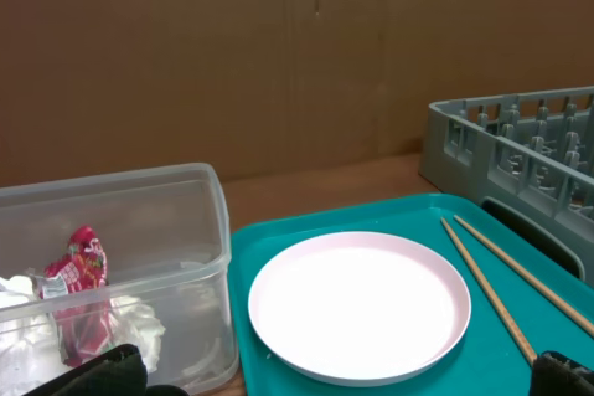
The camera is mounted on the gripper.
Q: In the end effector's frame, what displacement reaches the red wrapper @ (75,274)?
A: 0.219 m to the left, then 0.111 m down, then 0.207 m forward
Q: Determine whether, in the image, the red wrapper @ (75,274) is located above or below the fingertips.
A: Above
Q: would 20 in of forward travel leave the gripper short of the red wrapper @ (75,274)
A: No
